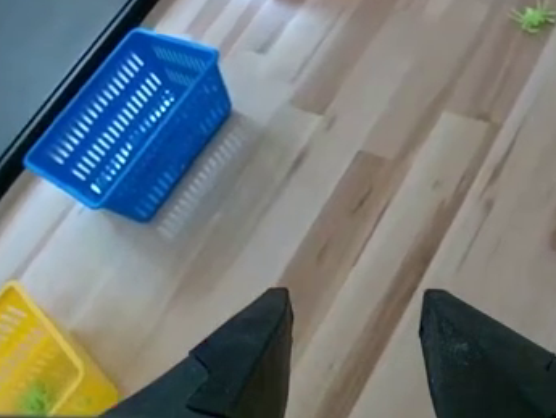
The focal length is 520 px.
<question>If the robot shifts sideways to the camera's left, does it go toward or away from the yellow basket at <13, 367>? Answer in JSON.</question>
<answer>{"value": "toward"}</answer>
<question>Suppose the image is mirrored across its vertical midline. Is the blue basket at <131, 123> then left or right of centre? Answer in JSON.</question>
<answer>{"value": "right"}</answer>
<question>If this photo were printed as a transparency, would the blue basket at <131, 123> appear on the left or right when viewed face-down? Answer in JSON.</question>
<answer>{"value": "right"}</answer>
